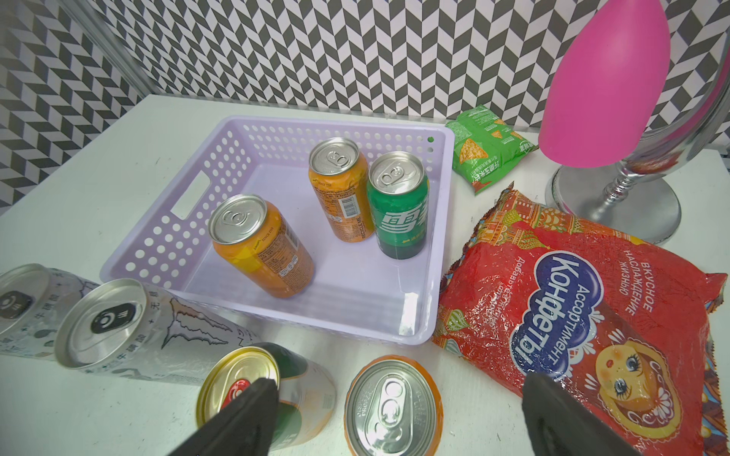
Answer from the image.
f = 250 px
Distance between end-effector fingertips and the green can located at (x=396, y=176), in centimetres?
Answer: About 18.5 cm
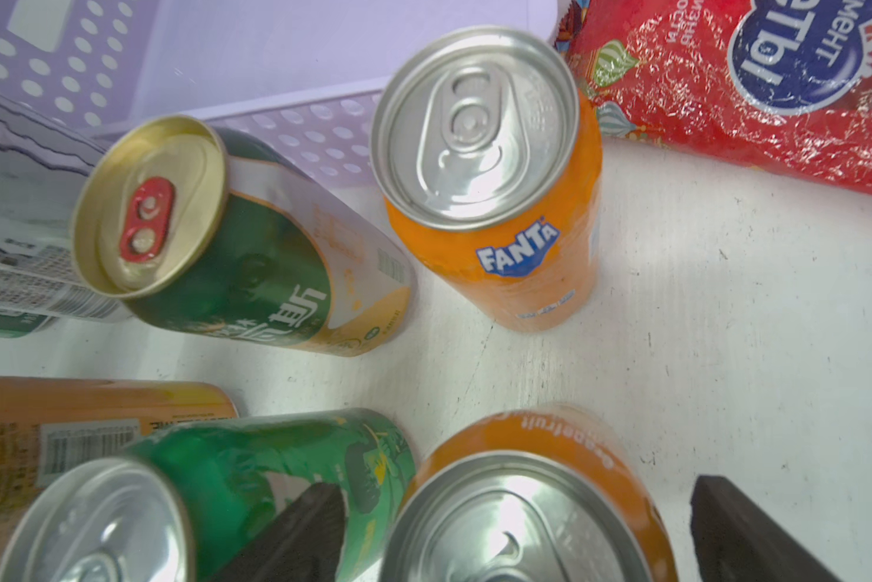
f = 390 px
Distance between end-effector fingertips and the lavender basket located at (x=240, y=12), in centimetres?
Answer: About 36.3 cm
